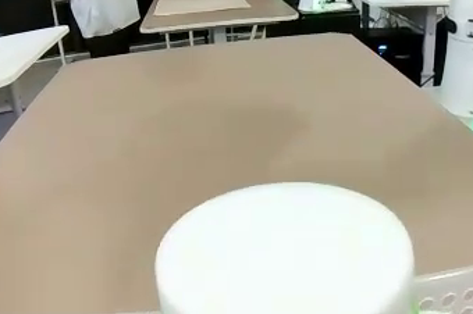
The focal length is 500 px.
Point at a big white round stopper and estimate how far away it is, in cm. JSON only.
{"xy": [285, 278], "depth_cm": 9.8}
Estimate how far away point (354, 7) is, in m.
1.987
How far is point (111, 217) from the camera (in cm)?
43.1
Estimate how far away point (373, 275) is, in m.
0.098
